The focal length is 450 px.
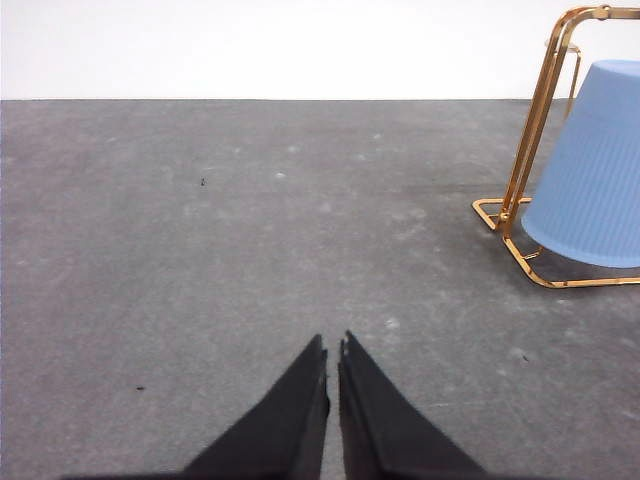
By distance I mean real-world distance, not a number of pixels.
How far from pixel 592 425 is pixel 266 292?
0.674ft

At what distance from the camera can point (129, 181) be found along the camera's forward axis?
0.447 m

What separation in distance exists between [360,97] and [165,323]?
1.712 feet

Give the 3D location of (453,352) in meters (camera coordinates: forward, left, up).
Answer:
(0.274, -0.072, -0.068)

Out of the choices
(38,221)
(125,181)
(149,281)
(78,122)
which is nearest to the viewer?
(149,281)

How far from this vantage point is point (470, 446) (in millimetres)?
222

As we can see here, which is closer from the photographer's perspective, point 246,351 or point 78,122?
point 246,351

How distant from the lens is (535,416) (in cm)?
23.9

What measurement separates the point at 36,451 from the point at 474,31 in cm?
70.0

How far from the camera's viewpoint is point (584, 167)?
0.889ft

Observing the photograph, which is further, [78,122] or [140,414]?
[78,122]

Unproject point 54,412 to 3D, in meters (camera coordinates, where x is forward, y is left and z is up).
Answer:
(0.230, 0.140, -0.087)

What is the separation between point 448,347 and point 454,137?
0.374 meters

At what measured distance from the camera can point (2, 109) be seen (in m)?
0.613

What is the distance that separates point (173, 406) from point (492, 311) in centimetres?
20.6

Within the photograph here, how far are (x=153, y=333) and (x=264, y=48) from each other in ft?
1.634

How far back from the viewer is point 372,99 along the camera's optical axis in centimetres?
70.9

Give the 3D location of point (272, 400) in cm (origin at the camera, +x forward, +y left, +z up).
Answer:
(8.9, 1.2, -3.2)

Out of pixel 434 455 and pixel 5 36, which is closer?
pixel 434 455

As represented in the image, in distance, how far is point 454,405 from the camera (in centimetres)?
24.3

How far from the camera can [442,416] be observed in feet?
0.774

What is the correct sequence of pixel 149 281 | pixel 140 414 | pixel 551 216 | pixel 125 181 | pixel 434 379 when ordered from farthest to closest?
pixel 125 181 → pixel 149 281 → pixel 551 216 → pixel 434 379 → pixel 140 414

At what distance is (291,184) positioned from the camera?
1.498 feet
